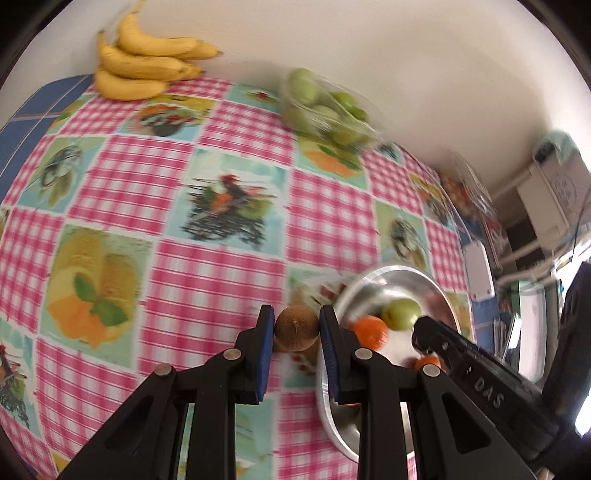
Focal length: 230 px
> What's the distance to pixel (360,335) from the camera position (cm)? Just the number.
20
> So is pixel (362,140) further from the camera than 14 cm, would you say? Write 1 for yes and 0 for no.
1
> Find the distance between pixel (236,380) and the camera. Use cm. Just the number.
7
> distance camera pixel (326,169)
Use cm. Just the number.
30
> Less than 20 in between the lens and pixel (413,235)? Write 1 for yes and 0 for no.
1
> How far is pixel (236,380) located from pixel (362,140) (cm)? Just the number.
36
